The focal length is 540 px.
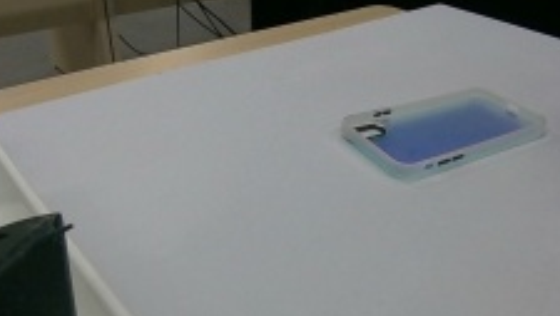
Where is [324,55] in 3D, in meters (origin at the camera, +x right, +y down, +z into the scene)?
(0.045, -0.100, 0.541)

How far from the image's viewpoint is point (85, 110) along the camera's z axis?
1.389 feet

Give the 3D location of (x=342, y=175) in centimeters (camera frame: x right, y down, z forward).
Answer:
(4.1, 1.2, 35.3)

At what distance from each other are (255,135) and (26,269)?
32.4cm

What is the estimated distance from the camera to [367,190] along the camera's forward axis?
0.34 m

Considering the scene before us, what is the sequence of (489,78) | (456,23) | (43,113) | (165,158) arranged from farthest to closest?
(456,23), (489,78), (43,113), (165,158)

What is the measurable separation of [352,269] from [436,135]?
0.17m

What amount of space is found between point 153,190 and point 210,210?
0.135 feet

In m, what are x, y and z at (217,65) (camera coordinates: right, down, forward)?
(-0.058, -0.085, 0.512)

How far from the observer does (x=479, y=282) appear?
27.0 centimetres

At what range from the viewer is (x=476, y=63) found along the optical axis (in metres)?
0.54

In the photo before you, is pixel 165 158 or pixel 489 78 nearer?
pixel 165 158

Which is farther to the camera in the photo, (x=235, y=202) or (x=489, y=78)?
(x=489, y=78)

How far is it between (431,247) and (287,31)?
418mm

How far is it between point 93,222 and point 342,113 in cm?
21.5

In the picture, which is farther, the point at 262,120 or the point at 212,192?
the point at 262,120

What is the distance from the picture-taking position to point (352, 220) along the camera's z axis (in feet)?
1.02

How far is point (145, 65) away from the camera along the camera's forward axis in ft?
1.79

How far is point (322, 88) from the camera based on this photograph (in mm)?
474

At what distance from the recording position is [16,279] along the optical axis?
71 mm

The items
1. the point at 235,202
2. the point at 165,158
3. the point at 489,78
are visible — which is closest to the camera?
the point at 235,202

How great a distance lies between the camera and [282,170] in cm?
35.6

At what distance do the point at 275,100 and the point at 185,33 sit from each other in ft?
5.55
